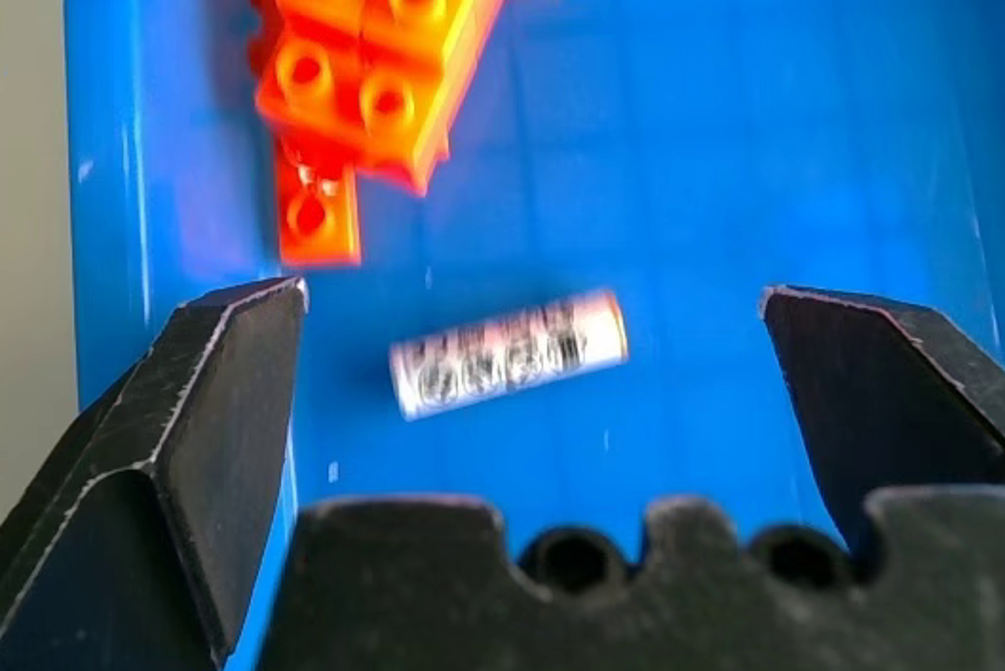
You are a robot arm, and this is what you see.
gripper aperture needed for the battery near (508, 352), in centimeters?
approximately 1.5 centimeters
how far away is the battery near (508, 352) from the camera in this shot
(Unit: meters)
approximately 0.145 meters
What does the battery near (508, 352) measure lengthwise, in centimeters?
approximately 4.6 centimeters
